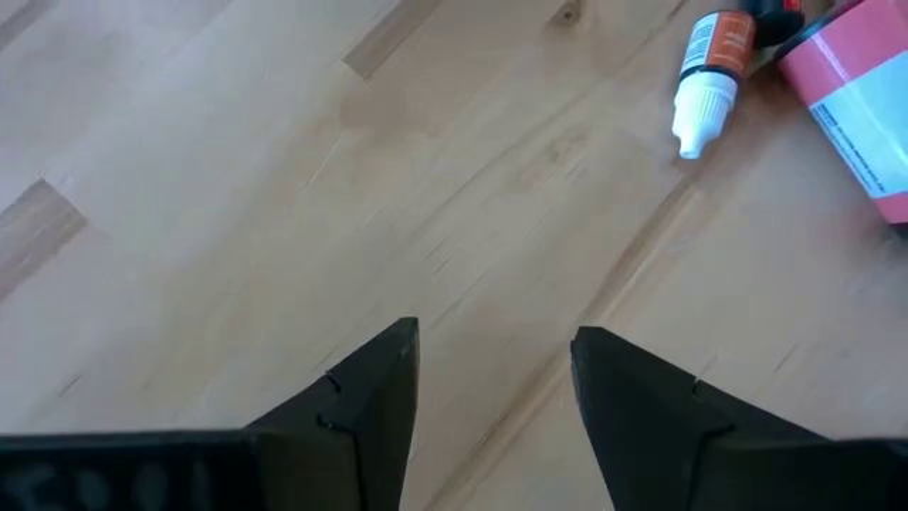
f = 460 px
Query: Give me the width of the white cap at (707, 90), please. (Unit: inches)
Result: 0.6
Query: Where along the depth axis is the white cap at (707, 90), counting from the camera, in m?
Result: 0.144
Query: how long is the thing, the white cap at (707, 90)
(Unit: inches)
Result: 1.1
